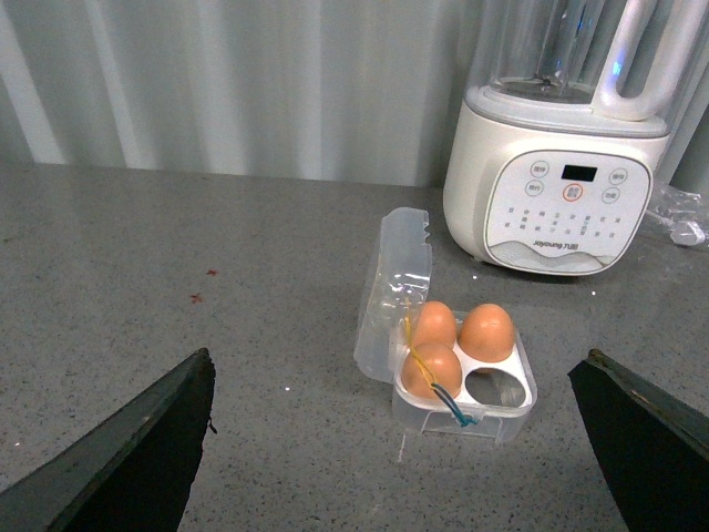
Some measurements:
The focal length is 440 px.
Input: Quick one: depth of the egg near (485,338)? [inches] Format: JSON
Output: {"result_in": 12.6}
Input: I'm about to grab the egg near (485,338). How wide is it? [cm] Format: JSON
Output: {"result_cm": 3.9}
